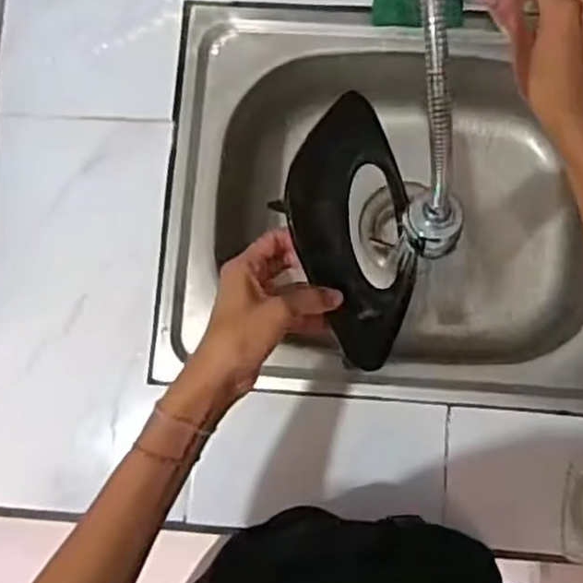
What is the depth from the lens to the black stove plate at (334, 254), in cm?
63.7
